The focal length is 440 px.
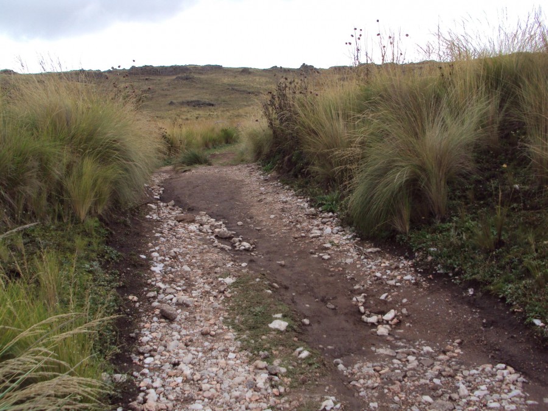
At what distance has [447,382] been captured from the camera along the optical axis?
256 centimetres

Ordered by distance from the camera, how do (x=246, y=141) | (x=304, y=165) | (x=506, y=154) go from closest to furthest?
(x=506, y=154) → (x=304, y=165) → (x=246, y=141)

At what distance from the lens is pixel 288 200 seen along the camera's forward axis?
6.31 metres

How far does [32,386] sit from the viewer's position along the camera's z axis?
6.04 feet

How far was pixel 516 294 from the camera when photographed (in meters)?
3.04

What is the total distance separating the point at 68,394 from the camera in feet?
6.75

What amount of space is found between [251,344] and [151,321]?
2.66 feet

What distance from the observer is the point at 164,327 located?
10.4ft

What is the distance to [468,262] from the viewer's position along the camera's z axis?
3.55 m

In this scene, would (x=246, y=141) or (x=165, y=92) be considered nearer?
(x=246, y=141)

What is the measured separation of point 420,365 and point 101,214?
3.42 metres

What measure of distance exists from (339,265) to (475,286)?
127cm

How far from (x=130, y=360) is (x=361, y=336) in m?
1.58

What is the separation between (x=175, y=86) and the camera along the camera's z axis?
5278cm

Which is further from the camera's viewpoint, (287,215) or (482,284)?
(287,215)

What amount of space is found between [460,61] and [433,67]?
55 centimetres

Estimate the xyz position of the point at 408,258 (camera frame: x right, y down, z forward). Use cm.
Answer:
(125, 49, 406)

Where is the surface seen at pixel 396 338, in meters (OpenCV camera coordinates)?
(0.87, 0.94, 3.10)

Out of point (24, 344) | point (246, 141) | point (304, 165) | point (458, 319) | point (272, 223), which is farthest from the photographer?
point (246, 141)

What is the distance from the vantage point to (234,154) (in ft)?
38.6

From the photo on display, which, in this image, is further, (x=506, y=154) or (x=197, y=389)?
(x=506, y=154)

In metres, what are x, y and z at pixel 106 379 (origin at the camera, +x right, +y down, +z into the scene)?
(-0.91, 0.95, 2.39)

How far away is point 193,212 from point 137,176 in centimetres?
103
